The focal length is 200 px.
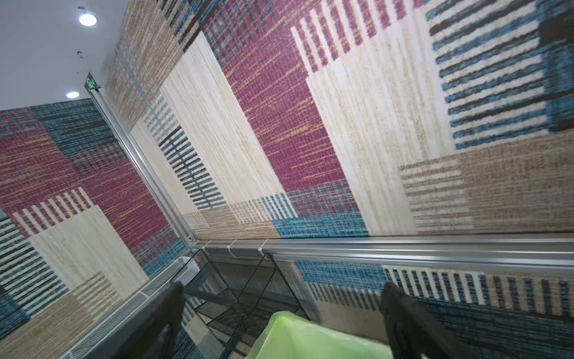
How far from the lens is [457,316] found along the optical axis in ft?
1.16

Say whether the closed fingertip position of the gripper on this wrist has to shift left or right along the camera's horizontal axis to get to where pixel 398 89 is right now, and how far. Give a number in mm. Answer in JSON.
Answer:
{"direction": "right", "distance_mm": 136}

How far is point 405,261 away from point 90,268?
2.484ft

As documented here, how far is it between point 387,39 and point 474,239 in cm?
26.2

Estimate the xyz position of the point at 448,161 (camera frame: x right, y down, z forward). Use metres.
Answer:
(0.205, -0.019, 0.251)

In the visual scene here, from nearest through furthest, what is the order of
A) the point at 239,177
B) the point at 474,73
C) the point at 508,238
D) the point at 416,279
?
the point at 474,73 → the point at 508,238 → the point at 416,279 → the point at 239,177

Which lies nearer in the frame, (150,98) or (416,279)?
(416,279)

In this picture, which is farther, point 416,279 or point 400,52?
point 416,279

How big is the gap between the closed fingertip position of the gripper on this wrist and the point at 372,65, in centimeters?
25.1

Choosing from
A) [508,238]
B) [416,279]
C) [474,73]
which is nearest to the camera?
[474,73]

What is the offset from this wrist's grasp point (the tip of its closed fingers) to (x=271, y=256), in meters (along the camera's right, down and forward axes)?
(-0.030, 0.130, 0.404)

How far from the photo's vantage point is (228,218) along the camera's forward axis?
57.3 cm

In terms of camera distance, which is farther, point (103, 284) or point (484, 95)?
point (103, 284)

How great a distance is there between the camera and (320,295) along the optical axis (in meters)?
0.53

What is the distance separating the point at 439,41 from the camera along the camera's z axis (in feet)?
0.67

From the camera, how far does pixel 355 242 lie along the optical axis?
1.205ft

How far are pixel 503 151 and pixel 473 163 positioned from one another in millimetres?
27

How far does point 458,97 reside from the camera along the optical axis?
0.22m

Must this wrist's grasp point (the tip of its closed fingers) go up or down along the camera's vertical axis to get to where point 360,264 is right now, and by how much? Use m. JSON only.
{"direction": "down", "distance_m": 0.113}

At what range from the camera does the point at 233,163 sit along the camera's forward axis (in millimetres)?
449

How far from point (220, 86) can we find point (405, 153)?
316mm

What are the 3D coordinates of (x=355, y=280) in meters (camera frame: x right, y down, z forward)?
(0.157, 0.211, 0.441)

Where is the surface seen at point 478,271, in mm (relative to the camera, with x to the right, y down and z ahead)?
(291, 131, 301)

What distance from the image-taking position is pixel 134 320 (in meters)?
0.07

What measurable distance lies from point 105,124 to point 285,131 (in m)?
0.63

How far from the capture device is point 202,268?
2.211 feet

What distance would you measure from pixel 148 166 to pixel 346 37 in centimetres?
67.8
